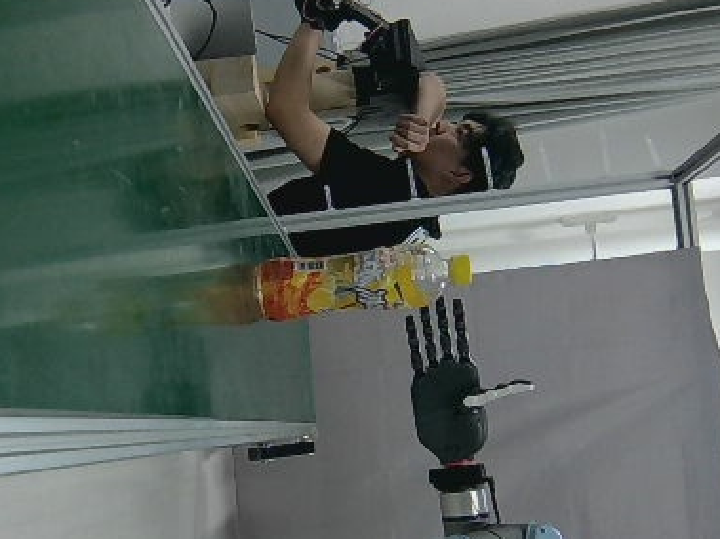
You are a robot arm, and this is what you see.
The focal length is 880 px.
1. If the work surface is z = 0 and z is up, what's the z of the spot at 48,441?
It's 0.0 cm up.
